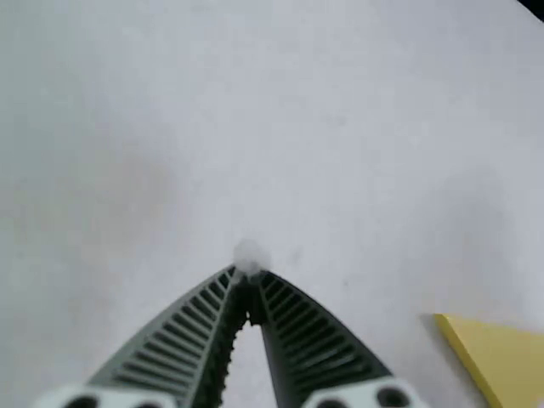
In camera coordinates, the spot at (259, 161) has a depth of 202 millimeters.
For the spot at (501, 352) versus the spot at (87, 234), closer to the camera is the spot at (87, 234).
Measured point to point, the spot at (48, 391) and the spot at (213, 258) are 86 millimeters apart.
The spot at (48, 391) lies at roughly 158 millimeters from the camera.
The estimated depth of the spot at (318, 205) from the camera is 204 millimeters.
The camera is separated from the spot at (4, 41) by 184 millimeters.
